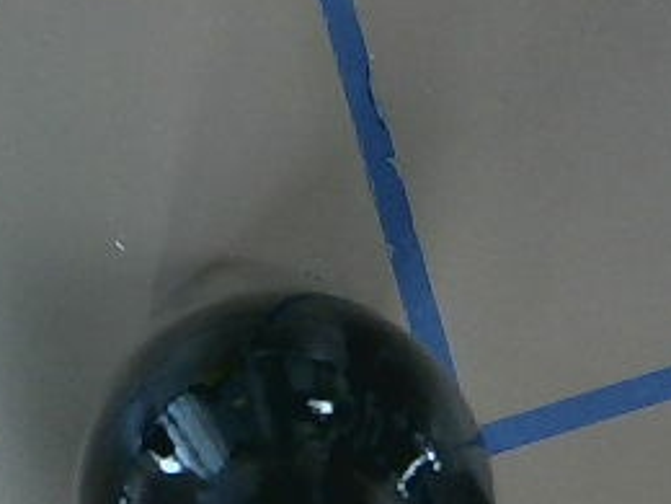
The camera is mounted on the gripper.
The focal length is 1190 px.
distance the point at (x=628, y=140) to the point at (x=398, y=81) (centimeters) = 7.3
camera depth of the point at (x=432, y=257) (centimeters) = 36.8
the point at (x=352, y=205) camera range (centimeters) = 36.2
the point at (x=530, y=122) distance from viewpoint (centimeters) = 36.6
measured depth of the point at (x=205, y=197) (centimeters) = 35.5
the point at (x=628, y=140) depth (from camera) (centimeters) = 37.1
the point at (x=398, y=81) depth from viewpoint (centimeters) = 35.7
